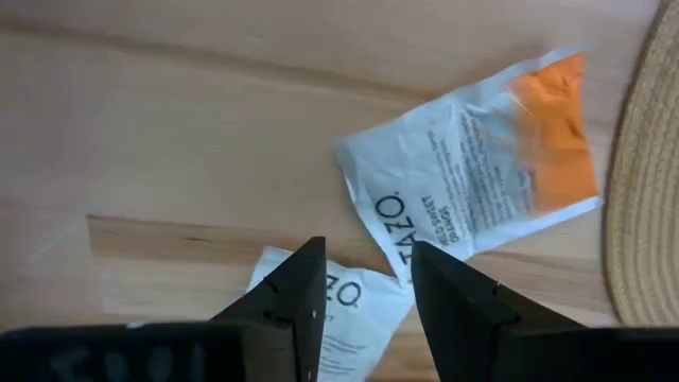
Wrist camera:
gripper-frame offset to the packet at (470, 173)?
3.4cm to the right, 2.2cm up, 1.8cm forward

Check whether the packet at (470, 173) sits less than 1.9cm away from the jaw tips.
no

